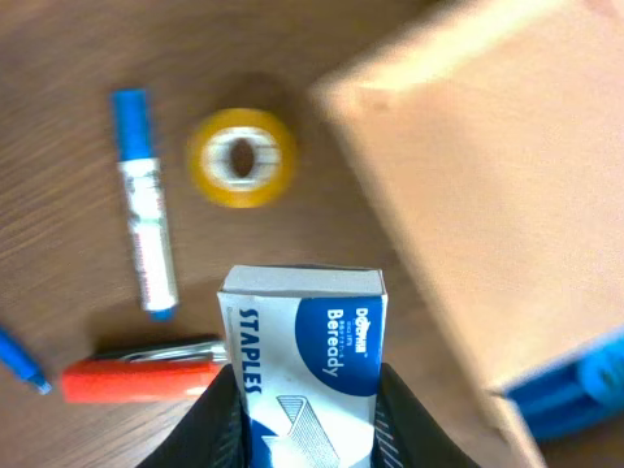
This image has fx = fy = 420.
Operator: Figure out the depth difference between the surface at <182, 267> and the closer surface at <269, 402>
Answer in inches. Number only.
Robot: 7.6
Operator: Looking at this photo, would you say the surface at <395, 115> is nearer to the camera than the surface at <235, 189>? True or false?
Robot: true
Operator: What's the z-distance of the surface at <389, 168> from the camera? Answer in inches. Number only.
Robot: 7.0
